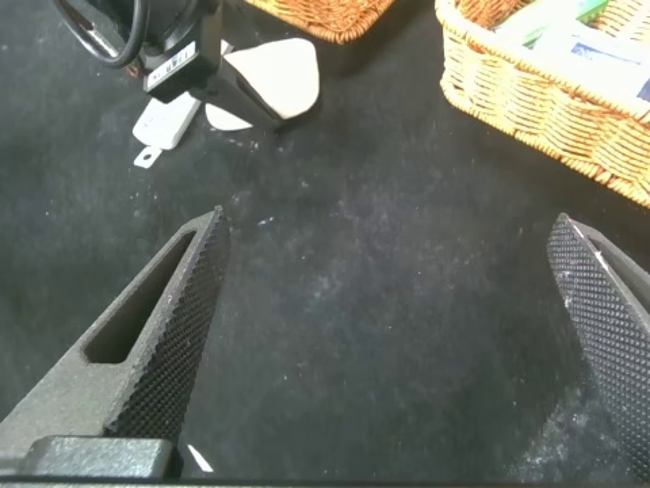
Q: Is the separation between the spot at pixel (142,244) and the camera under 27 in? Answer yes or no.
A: yes
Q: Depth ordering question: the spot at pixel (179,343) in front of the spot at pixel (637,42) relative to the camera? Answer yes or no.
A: yes
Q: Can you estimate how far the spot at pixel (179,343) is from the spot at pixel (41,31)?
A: The vector from the spot at pixel (41,31) to the spot at pixel (179,343) has a length of 20.4 in.
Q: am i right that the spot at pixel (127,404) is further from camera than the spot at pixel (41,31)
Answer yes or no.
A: no
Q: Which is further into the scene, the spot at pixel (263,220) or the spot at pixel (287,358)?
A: Of the spot at pixel (263,220) and the spot at pixel (287,358), the one farther from the camera is the spot at pixel (263,220).
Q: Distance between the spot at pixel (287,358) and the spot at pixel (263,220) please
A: The distance of the spot at pixel (287,358) from the spot at pixel (263,220) is about 3.8 in.
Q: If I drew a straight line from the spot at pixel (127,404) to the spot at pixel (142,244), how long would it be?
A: Taking depth into account, the spot at pixel (127,404) and the spot at pixel (142,244) are 10.6 in apart.
